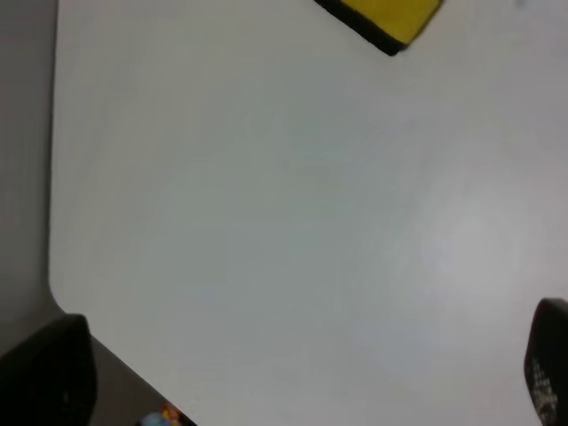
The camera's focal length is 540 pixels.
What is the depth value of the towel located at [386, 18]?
Roughly 334 millimetres.
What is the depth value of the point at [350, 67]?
Roughly 358 millimetres.
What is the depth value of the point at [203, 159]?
Roughly 457 millimetres.
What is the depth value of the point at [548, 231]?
Roughly 287 millimetres.
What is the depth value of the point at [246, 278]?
Roughly 438 millimetres.
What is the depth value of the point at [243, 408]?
Roughly 455 millimetres.
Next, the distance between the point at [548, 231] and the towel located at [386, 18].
Looks like 158 millimetres.
